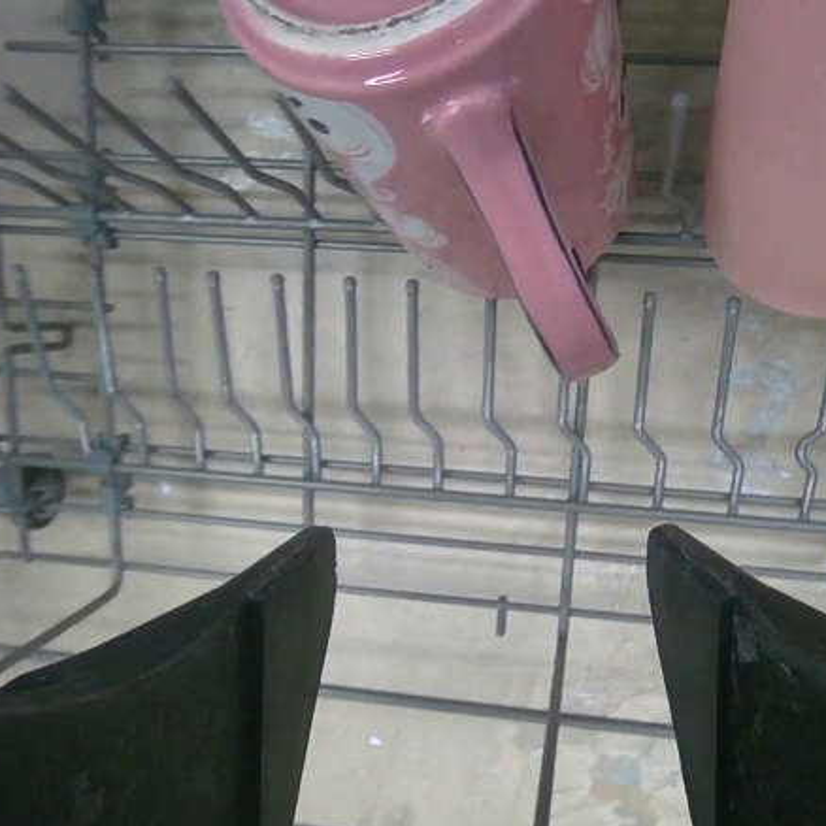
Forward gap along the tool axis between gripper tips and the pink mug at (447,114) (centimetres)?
About 7.1 centimetres along the axis.

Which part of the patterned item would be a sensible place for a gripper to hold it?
Its handle

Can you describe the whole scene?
The view looks down into a grey wire rack with rows of upright prongs, above a pale surface. A pink mug with white decoration leans in the rack near the top, and a plainer pink item is partly visible at the right edge. Two dark gripper fingers reach in from the bottom corners.

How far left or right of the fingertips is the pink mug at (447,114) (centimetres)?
For the pink mug at (447,114): 0.9 centimetres to the left.

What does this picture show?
A pink mug with a white pattern and another pink item sit in a grey wire rack, with two dark gripper fingers in the foreground.

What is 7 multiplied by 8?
56

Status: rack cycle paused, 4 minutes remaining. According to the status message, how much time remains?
4 minutes

